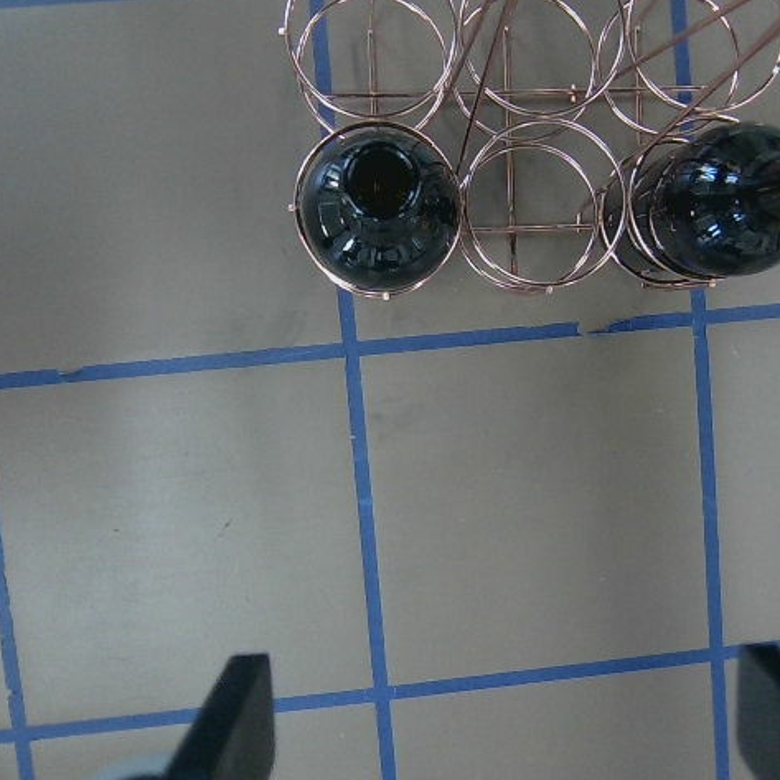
- the wine bottle @ x=737, y=195 side relative to gripper (left/right): Right.
- Gripper-view vertical move to the wine bottle @ x=737, y=195: Up.
- the wine bottle @ x=737, y=195 approach-axis distance ahead of gripper: 18.4cm.
